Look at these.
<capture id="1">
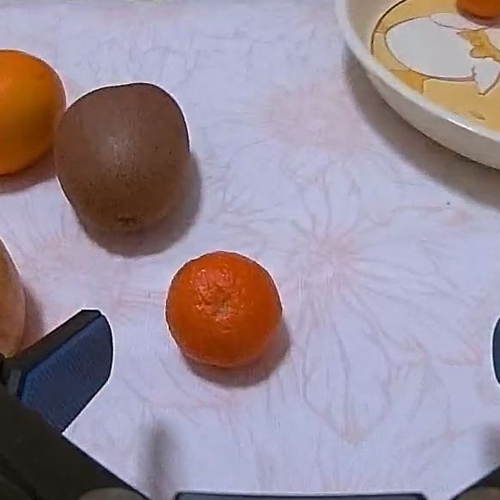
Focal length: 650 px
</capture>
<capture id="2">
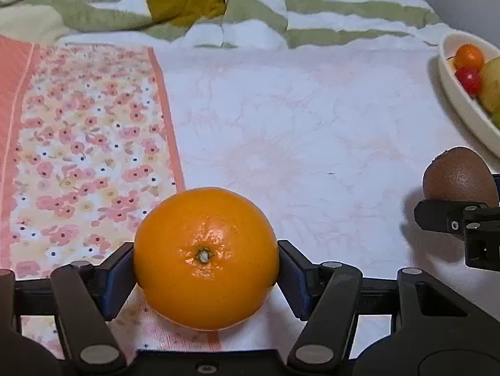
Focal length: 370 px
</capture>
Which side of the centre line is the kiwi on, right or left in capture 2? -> right
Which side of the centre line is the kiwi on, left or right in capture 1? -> left
